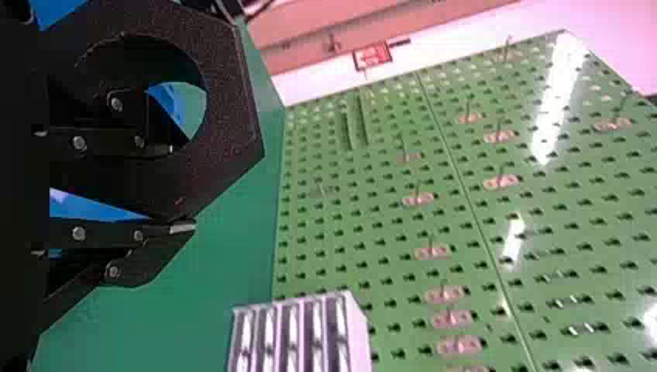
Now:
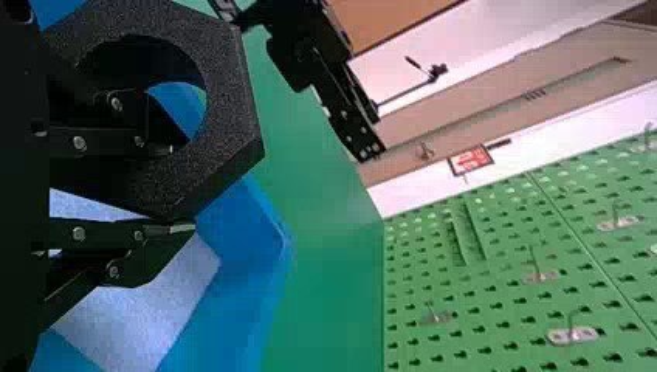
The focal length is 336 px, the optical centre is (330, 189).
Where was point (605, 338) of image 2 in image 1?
[437, 200]
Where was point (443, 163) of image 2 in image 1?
[348, 57]
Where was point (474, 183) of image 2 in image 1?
[371, 78]
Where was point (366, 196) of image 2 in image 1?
[271, 84]
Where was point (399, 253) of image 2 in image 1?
[296, 137]
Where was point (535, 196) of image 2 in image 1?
[416, 93]
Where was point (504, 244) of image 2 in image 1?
[384, 132]
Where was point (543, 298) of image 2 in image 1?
[405, 174]
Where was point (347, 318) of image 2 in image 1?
[244, 187]
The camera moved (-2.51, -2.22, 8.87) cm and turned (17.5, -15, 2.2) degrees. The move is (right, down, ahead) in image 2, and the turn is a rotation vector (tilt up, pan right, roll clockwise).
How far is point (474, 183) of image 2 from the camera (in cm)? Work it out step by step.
Same point in image 1: (371, 78)
Lens distortion: small
With the camera's turn undone = (371, 78) rotated by (-17.5, 15, -2.2) degrees = (459, 178)
Shift in x = 459 - 474 = -15 px
Pixels from centre = 459 - 330 = 129 px
Depth = (focal length * move right - pixels from centre * move ahead) / shift = (336 * (-2.51) - 129 * 8.87) / (-15) = (-843.36 - 1144.23) / (-15) = -1987.59 / (-15) = 132.5 cm
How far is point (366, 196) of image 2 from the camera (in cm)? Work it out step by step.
Same point in image 1: (271, 84)
Lens distortion: small
With the camera's turn undone = (271, 84) rotated by (-17.5, 15, -2.2) degrees = (359, 191)
Shift in x = 359 - 366 = -7 px, too small to triangulate
Depth by eye ~ 116.0 cm
